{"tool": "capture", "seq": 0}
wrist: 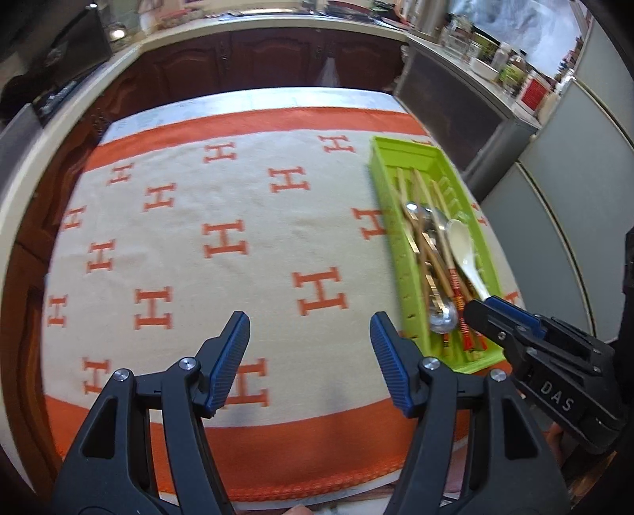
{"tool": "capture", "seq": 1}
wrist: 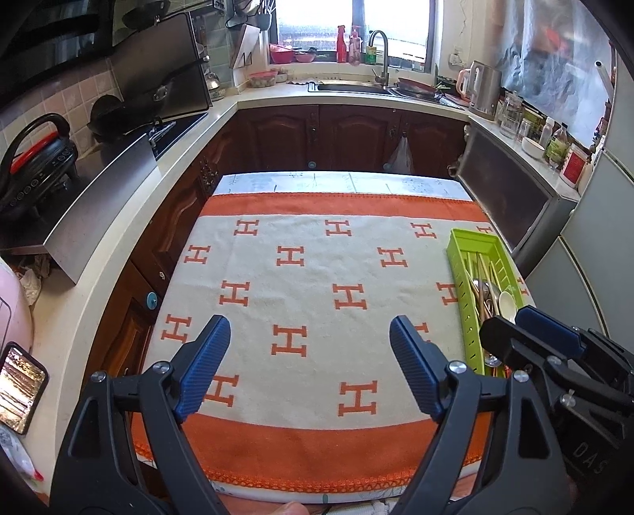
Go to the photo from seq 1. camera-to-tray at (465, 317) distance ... 29.7 cm
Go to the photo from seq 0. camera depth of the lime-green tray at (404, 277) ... 22.1 cm
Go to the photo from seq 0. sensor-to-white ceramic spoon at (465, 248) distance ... 24.8 cm
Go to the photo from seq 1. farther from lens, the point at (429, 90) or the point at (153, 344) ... The point at (429, 90)
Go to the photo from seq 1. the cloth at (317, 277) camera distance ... 37.7 cm
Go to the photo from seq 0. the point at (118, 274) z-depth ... 21.4 cm
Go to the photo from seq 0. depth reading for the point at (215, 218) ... 26.3 cm
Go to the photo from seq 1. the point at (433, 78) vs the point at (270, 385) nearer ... The point at (270, 385)
